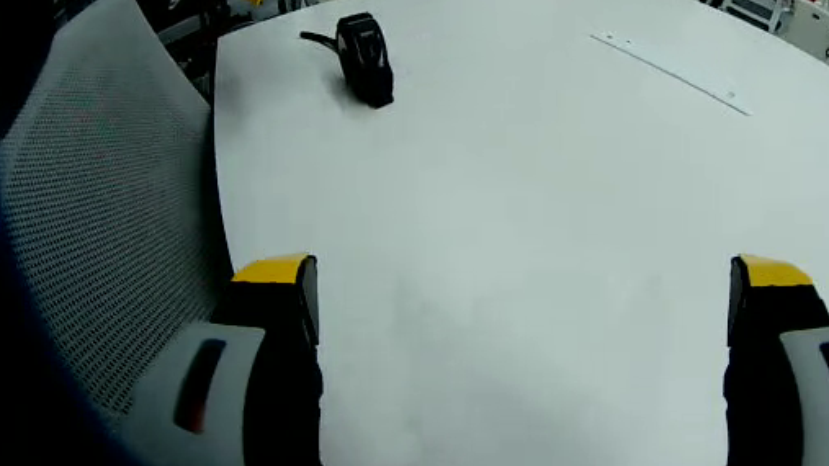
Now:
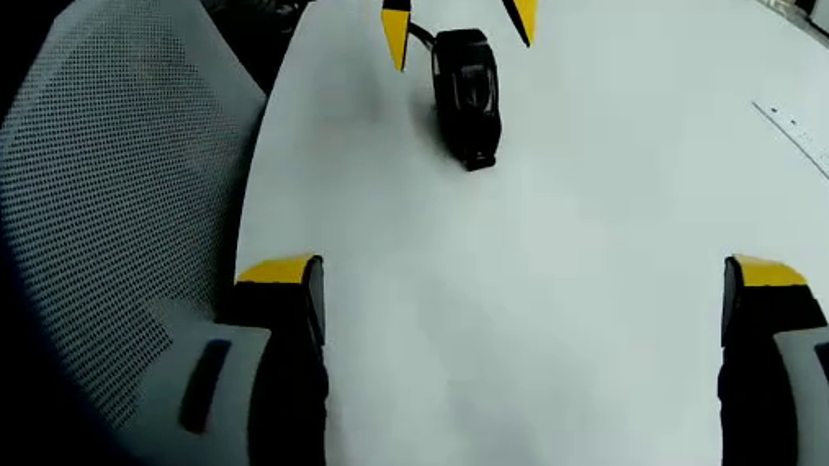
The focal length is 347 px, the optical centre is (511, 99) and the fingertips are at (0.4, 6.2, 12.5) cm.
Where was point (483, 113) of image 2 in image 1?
[378, 65]
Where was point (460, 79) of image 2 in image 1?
[360, 41]
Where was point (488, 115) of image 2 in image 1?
[382, 66]
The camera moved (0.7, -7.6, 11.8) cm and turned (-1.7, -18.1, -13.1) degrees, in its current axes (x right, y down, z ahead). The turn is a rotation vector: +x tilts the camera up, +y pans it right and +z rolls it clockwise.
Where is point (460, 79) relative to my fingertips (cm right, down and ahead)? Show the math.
Match in image 1: (360, 41)
Lens distortion: too large to triangulate
Depth ≈ 25.1 cm
Right of the camera = (x - centre x) × depth / focal length = (460 - 511) × 25.1 / 347 = -3.7 cm
Down from the camera = (y - centre y) × depth / focal length = (79 - 99) × 25.1 / 347 = -1.4 cm
From the fingertips = (right, down, depth) - fingertips = (-3.7, -1.4, 25.1) - (0.4, 6.2, 12.5) = (-4.1, -7.6, 12.6) cm
Between the fingers? no
